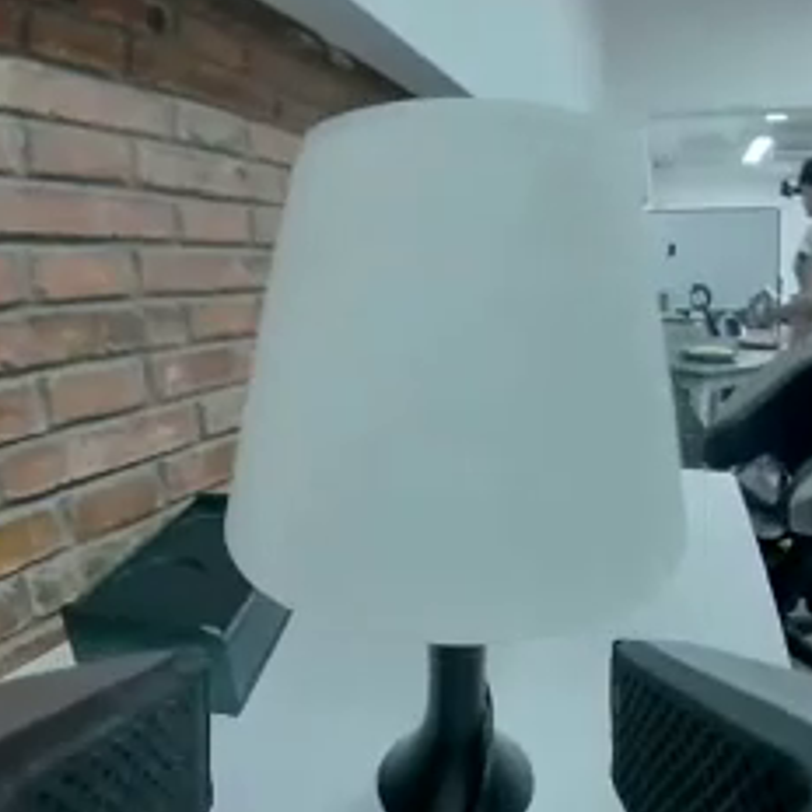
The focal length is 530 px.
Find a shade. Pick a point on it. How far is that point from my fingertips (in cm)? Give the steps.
Where the fingertips would meet: at (457, 626), depth ≈ 11.0 cm
Shade: at (460, 456), depth ≈ 16.4 cm
Forward = object depth − fingertip depth = 16.4 − 11.0 = 5.4 cm
Right of the fingertips ≈ 0.4 cm
Down from the fingertips ≈ -3.0 cm
Distance = √(forward² + right² + down²) = √(5.4² + 0.4² + (-3.0)²) = 6.2 cm
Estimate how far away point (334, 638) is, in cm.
45.5
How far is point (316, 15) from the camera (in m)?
0.639
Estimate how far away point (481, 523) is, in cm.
16.3
